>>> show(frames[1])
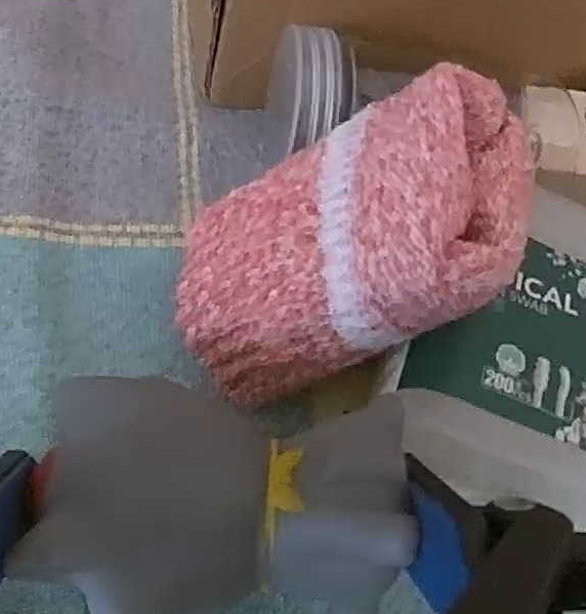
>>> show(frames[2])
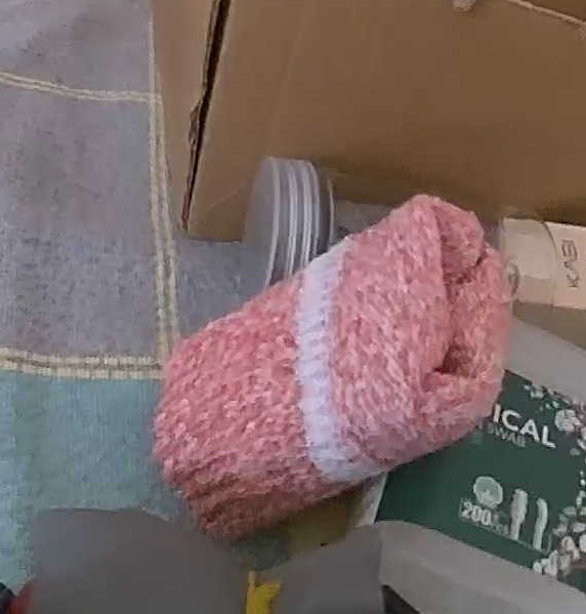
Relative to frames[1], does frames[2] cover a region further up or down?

up

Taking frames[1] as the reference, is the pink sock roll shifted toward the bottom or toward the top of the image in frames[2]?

toward the bottom

